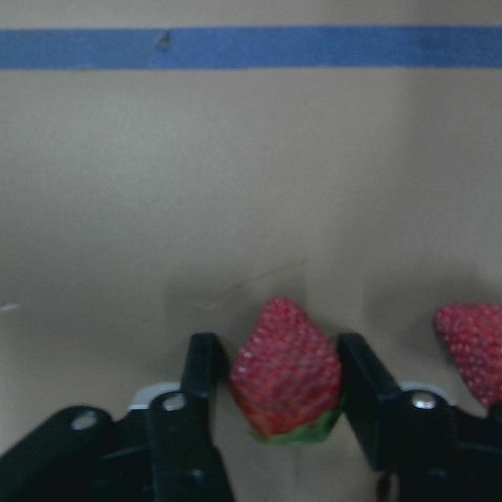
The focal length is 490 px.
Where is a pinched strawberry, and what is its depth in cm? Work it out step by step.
Location: (287, 366)
Edge pixels: (286, 298), (286, 441)
Size in pixels = 441 - 298 = 143 px
Real size: about 3.8 cm
Depth = focal length * real size / size in pixels = 490 * 3.8 / 143 = 13.0 cm
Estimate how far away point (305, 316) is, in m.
0.139
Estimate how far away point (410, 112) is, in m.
0.127
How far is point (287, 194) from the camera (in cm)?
13.5
